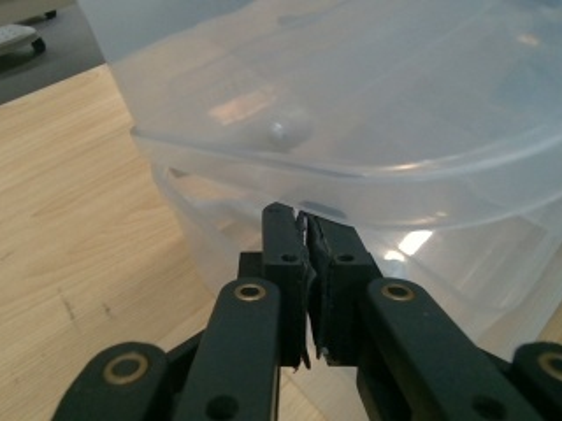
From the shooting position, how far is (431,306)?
7.0 centimetres

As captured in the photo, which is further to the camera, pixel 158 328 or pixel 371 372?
pixel 158 328

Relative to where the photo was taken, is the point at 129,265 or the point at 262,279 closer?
the point at 262,279

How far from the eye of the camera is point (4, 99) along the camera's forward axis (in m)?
1.38

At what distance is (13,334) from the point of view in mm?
239

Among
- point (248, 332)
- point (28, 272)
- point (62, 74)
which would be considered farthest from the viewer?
point (62, 74)

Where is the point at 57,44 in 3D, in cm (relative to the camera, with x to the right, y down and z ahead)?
(-99.9, -74.0, 163.5)

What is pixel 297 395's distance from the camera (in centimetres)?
22.1

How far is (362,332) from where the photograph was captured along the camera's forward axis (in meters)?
0.08

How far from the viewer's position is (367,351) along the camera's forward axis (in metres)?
0.07

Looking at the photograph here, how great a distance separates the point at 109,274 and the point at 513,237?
0.31m

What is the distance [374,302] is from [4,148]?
0.41 m

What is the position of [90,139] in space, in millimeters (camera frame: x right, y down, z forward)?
(-187, -70, 362)

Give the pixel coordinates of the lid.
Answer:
(380, 97)

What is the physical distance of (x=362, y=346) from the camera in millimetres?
78

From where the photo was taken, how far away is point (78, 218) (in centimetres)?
30.0

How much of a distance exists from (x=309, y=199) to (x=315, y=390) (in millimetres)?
143

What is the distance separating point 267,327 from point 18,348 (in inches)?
9.73
